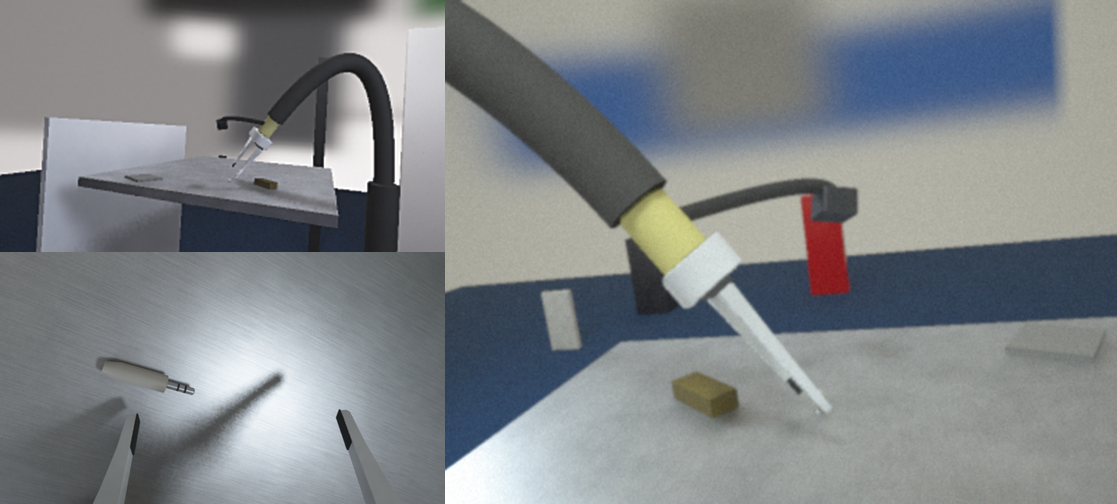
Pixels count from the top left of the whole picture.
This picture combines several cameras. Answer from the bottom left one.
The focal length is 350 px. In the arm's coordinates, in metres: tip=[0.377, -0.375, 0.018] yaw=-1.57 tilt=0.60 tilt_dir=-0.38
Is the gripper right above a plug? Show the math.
Plug: pixel (142, 378)
Going straight down, the gripper lands at: (223, 400)
Offset right in the picture ≈ -0.040 m
Offset up in the picture ≈ 0.017 m
Picture right, in the arm's axes = (cos(yaw), sin(yaw)) = (cos(-1.57), sin(-1.57)) = (0.001, -1.000)
Picture up, in the arm's axes = (-sin(yaw), cos(yaw)) = (1.000, 0.001)
Move = offset right * picture right + offset up * picture up = -0.040 * (0.001, -1.000) + 0.017 * (1.000, 0.001) = (0.017, 0.040) m
Target = tip + move = (0.377, -0.375) + (0.017, 0.040) = (0.394, -0.335) m
Distance to move = sqrt(0.017^2 + 0.040^2) = 0.043 m
Lined up (within 0.02 m)? 0.043 >= 0.02, so no
